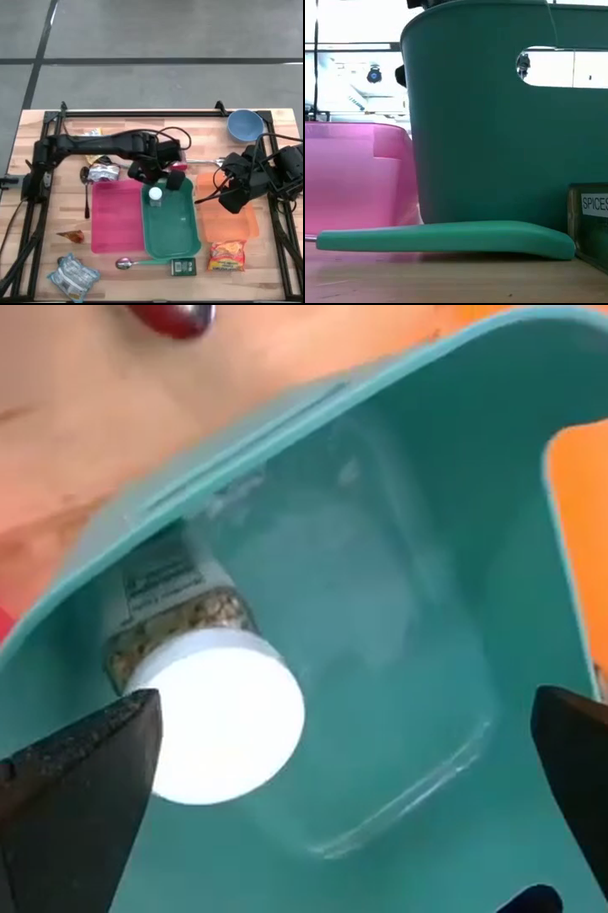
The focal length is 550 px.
In the image seen by the wrist camera, must the arm shift upward or downward to aim at the white lid at (210, 719)?
1. up
2. down
2

Would the gripper have to move left or right to meet the white lid at (210, 719)?
1. right
2. left
2

